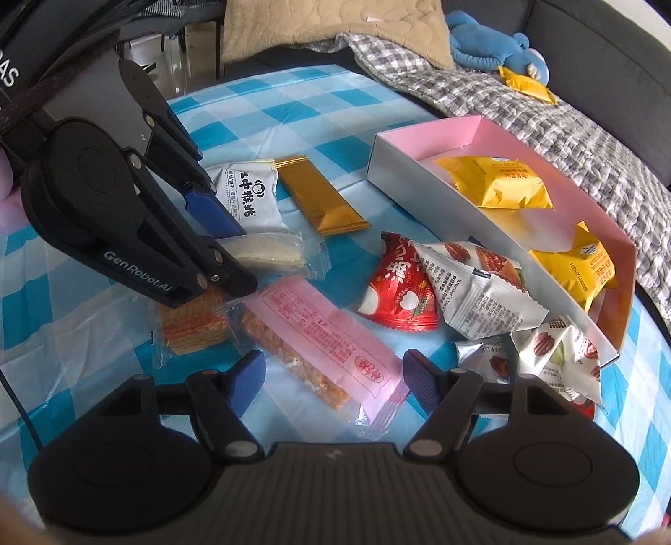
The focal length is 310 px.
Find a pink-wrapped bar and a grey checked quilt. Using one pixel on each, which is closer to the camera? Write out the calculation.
Pink-wrapped bar: at (323, 335), depth: about 14.1 cm
Grey checked quilt: at (495, 105), depth: about 35.3 cm
Depths: 14.1 < 35.3
Closer: pink-wrapped bar
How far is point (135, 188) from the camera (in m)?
0.098
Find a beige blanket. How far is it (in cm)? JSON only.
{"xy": [331, 29], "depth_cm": 45.1}
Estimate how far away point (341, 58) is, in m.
0.475
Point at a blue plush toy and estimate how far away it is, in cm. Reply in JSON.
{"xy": [490, 45], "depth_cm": 47.8}
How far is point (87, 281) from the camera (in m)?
0.176
